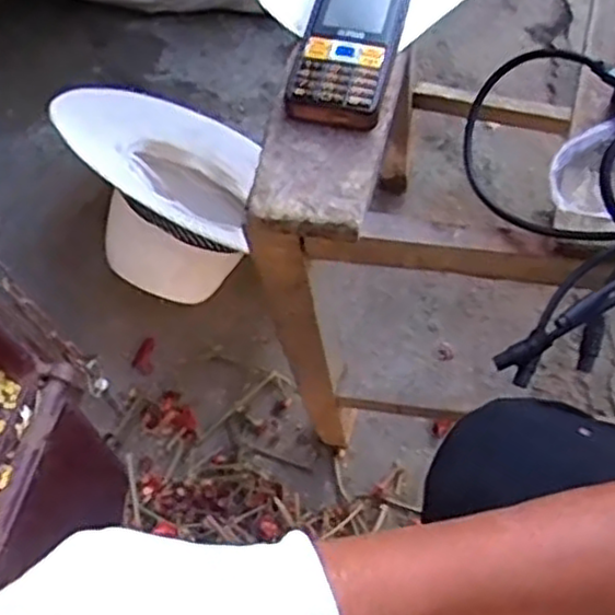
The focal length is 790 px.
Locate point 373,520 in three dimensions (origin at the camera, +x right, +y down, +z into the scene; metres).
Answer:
(0.068, 0.217, 0.793)

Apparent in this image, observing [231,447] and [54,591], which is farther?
[231,447]

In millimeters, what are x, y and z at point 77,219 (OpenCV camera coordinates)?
(-299, -113, 1053)

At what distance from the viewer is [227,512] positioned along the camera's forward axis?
31.22 inches

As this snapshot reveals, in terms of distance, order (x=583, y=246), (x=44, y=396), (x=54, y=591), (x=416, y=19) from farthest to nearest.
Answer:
(x=416, y=19) > (x=44, y=396) > (x=583, y=246) > (x=54, y=591)

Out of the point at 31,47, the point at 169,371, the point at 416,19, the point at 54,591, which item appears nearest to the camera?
the point at 54,591

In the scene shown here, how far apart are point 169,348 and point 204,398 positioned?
7.9cm

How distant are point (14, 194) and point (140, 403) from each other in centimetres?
35.7

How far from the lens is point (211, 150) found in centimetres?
97.9

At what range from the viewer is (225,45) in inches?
44.39

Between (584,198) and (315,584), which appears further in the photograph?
(584,198)

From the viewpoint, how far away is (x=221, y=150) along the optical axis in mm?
991

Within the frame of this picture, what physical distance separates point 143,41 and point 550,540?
100.5 centimetres

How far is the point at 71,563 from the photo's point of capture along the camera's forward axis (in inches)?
10.96

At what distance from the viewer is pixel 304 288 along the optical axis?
0.54 metres

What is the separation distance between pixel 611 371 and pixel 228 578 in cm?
66.1

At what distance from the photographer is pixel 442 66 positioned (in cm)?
104.9

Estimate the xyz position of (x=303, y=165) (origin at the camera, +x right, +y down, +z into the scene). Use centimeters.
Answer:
(-0.2, -8.4, 47.6)

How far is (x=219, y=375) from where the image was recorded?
0.89 meters

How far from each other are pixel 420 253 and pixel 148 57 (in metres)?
0.78

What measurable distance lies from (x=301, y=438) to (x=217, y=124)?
0.42 meters

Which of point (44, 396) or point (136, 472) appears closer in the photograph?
point (44, 396)

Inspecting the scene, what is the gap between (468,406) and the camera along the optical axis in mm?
694
